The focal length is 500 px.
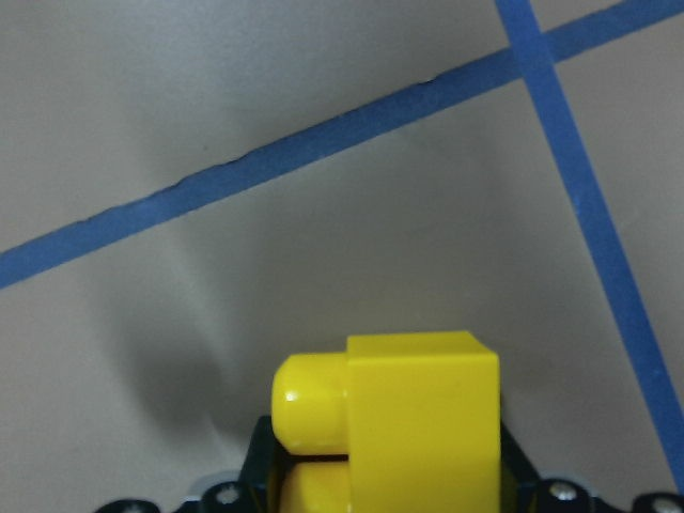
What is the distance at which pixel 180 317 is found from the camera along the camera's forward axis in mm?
152

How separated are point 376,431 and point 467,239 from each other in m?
0.07

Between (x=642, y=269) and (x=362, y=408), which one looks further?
(x=642, y=269)

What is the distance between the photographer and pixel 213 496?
10.7 centimetres

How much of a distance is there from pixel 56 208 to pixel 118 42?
5.3cm

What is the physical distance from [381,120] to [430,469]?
99mm

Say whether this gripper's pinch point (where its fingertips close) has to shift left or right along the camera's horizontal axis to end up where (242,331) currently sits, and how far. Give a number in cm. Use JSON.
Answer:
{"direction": "left", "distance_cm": 4.4}

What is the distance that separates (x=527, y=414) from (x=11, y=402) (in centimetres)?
16.0

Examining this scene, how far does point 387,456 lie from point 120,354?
0.09 meters

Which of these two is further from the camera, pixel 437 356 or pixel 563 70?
pixel 563 70

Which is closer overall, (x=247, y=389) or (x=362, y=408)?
(x=362, y=408)

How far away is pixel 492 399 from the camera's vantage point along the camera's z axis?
0.12 meters

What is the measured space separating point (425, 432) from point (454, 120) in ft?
0.30

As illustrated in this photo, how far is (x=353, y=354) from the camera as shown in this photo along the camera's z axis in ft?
0.42

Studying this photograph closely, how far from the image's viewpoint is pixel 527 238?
0.508 feet

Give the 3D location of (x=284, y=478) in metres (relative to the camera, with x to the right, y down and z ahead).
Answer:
(-0.017, 0.063, 0.142)

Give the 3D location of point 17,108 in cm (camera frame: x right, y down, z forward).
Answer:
(-9.8, -4.5, 14.8)

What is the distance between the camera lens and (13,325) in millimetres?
150

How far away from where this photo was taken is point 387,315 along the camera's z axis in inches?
6.07

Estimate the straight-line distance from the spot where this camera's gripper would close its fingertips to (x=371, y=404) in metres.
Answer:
0.04

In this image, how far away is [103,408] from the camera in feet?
0.50

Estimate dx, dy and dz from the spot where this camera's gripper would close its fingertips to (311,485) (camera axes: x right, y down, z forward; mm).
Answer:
(-21, 3, -29)

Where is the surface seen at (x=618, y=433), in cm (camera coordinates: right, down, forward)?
(8.7, 5.6, 15.8)

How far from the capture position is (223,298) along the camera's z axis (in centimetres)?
15.2
